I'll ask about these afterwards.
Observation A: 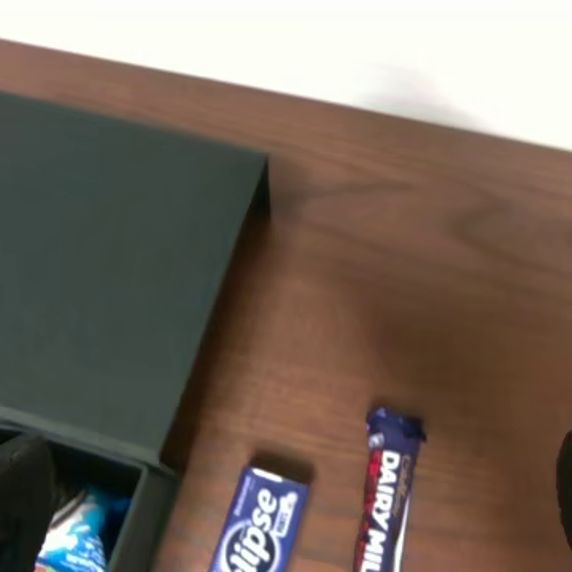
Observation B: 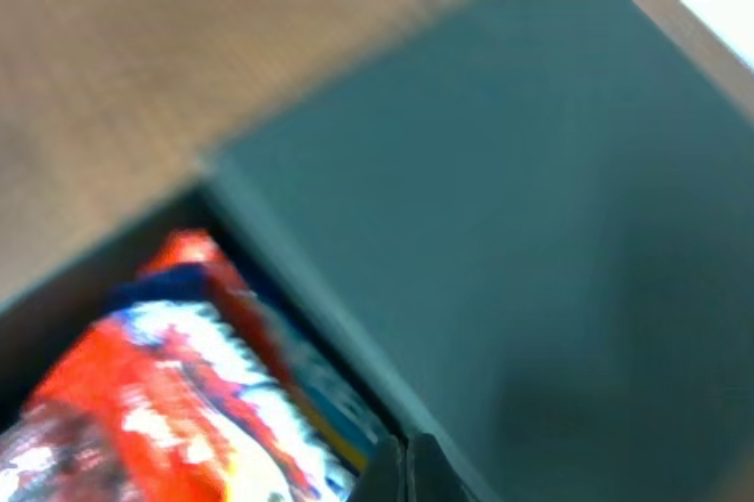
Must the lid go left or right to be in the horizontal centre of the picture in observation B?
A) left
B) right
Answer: A
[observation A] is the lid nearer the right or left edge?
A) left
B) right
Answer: A
